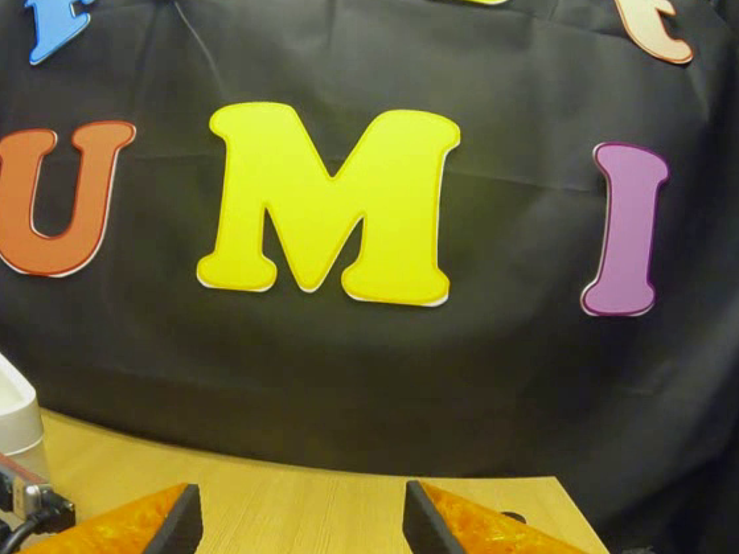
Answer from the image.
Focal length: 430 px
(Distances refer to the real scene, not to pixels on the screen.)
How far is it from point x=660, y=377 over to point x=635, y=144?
44.0 cm
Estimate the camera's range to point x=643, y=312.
57.7 cm
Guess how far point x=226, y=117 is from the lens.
57.2 cm
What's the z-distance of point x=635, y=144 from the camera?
55.8 cm
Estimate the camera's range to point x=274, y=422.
61.0 cm
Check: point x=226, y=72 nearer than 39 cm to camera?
no
